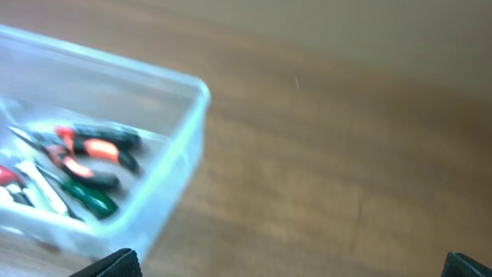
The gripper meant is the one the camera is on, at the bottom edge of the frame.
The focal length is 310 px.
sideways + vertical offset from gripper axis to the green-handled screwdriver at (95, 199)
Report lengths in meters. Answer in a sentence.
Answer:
In the tool frame, pointing the fingers straight at the green-handled screwdriver at (95, 199) calls for a shift of 0.200 meters to the left and 0.102 meters down.
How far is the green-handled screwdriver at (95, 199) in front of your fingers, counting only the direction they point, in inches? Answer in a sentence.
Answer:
Ignoring sideways offset, the green-handled screwdriver at (95, 199) is ahead of the fingertips along the gripper's pointing direction by 7.5 inches.
